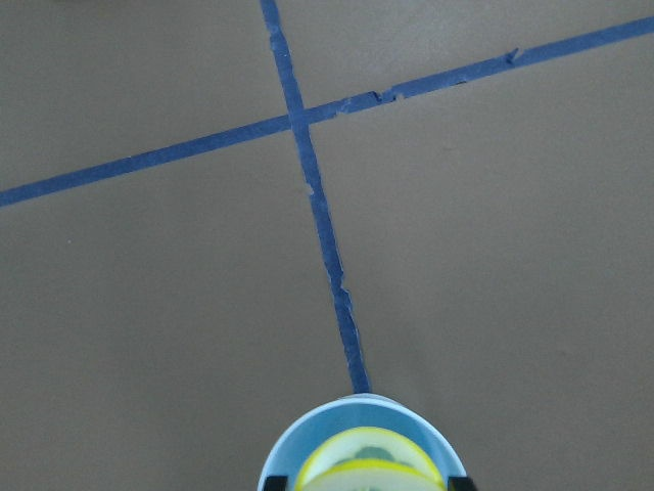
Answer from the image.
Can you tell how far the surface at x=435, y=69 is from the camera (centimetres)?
roughly 27.8 centimetres

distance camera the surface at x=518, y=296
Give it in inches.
roughly 10.0 inches

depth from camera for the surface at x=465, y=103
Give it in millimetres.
roughly 273 millimetres

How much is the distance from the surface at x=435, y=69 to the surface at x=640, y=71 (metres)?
roughly 0.114 metres

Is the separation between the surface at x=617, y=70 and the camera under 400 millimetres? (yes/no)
yes

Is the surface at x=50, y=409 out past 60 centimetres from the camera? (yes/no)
no

